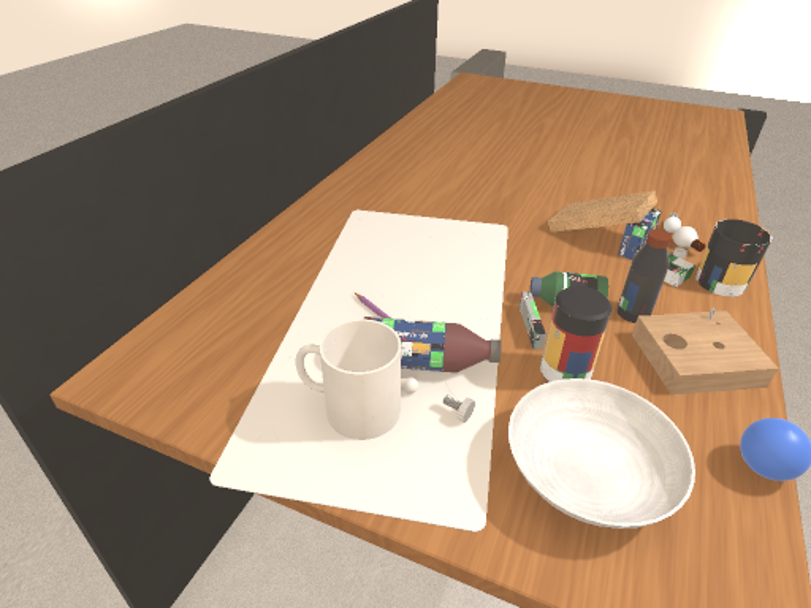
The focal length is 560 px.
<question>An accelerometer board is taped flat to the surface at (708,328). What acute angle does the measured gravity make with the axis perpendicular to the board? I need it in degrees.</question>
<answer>0</answer>
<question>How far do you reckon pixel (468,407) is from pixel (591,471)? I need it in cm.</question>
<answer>15.2</answer>
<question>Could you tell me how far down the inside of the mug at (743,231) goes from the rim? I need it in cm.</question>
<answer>9.4</answer>
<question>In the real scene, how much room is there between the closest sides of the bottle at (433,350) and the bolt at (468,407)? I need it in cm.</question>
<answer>3.9</answer>
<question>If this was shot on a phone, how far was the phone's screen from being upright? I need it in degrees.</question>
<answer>38</answer>
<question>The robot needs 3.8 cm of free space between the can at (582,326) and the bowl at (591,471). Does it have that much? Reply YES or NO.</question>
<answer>NO</answer>
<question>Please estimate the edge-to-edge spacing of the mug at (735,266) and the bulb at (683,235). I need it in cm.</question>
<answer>3.6</answer>
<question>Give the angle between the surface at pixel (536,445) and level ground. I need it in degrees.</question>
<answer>31</answer>
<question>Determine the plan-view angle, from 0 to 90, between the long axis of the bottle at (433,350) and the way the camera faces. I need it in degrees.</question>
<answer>85</answer>
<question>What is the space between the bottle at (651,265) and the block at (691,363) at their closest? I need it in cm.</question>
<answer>2.3</answer>
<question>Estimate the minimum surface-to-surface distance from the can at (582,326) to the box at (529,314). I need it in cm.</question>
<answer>1.7</answer>
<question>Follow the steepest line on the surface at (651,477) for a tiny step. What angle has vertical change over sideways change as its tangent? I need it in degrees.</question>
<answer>33</answer>
